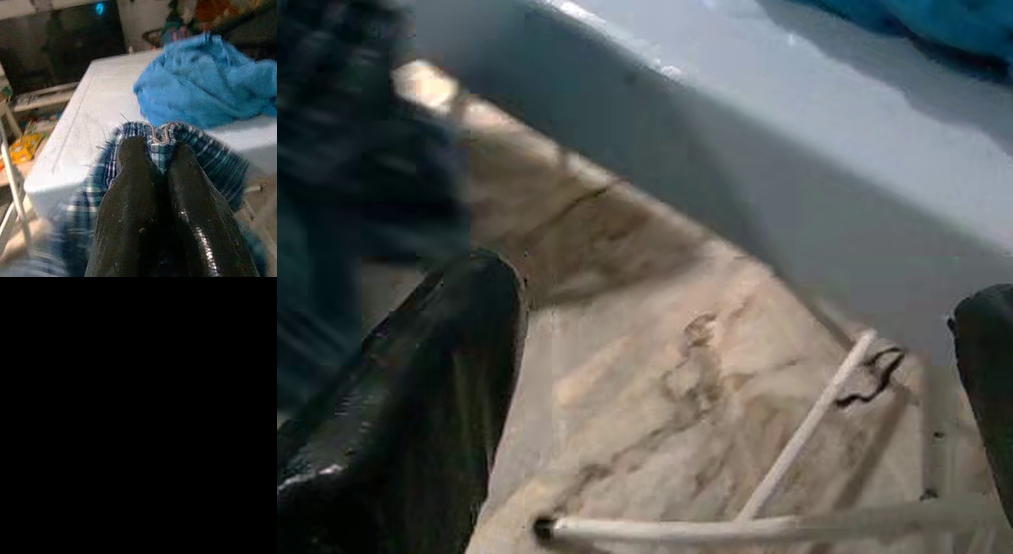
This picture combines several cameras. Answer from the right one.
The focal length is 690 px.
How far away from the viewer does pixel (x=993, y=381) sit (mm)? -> About 93 mm
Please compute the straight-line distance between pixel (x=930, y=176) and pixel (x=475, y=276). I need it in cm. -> About 9.0 cm
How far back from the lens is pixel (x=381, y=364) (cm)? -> About 6.9 cm
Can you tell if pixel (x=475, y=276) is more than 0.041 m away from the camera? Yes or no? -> Yes
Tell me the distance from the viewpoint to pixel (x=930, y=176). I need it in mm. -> About 132 mm
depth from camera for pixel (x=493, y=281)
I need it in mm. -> About 93 mm
